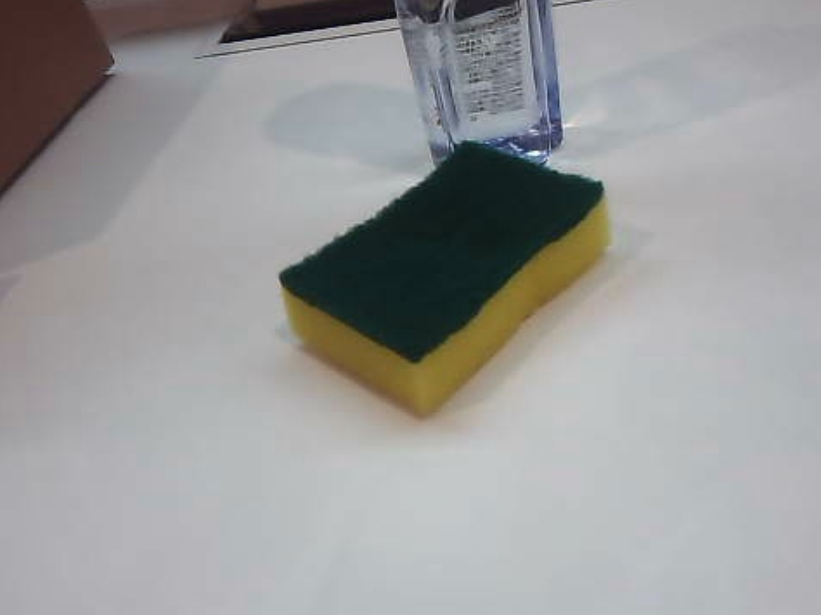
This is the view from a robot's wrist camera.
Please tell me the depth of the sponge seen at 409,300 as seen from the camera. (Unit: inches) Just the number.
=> 10.2
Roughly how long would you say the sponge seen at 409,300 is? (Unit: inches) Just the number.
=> 4.2
